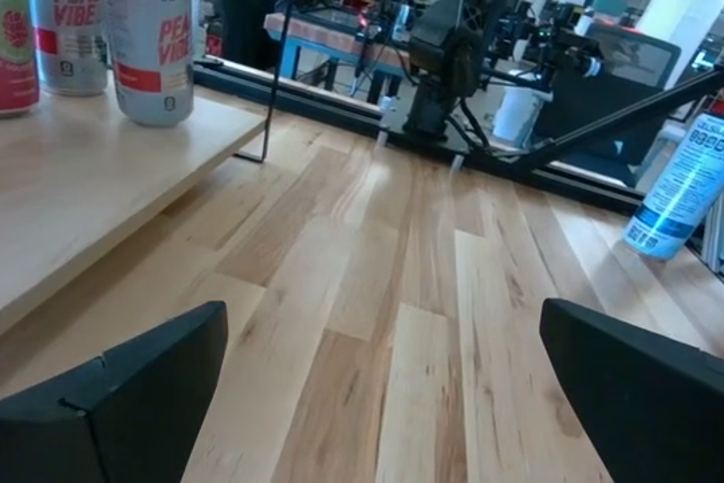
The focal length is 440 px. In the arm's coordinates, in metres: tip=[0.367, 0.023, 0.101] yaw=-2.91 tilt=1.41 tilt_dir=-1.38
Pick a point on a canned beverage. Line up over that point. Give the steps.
Canned beverage: pixel (67, 19)
Going straight down, the gripper lands: below the picture
Offset right in the picture: about -0.229 m
Offset up in the picture: about 0.272 m
Picture right, in the arm's axes = (cos(yaw), sin(yaw)) = (cos(-2.91), sin(-2.91)) = (-0.973, -0.230)
Picture up, in the arm's axes = (-sin(yaw), cos(yaw)) = (0.230, -0.973)
Move = offset right * picture right + offset up * picture up = -0.229 * (-0.973, -0.230) + 0.272 * (0.230, -0.973) = (0.285, -0.212) m
Goal = tip + move = (0.367, 0.023) + (0.285, -0.212) = (0.652, -0.189) m
Length of the move = sqrt(0.285^2 + (-0.212)^2) = 0.355 m
Lined up before moving (within 0.02 m)? 0.355 >= 0.02, so no
